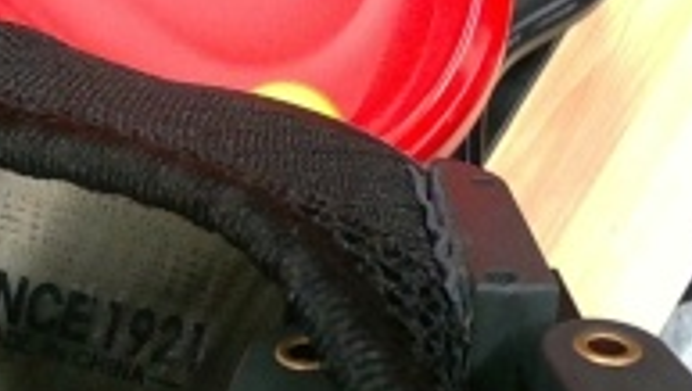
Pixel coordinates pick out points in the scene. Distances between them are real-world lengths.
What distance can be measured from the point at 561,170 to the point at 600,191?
29mm

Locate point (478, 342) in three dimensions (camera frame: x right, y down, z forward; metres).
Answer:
(0.015, 0.017, 0.087)

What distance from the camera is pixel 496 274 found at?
0.09 m

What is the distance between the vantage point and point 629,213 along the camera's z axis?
1.650ft

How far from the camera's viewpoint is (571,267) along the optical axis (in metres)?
0.50

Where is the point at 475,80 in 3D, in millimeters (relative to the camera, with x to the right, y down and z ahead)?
(35, -30, 209)

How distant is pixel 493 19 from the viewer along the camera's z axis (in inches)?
8.31

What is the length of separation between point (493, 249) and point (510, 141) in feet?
1.45

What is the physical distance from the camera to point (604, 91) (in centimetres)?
52.1

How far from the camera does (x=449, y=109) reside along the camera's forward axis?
208 mm

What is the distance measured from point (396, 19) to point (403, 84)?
1.8 centimetres

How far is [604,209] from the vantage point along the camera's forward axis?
1.660 ft

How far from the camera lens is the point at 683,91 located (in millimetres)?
514

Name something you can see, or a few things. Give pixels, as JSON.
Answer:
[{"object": "pale tongue label", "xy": [44, 324]}]
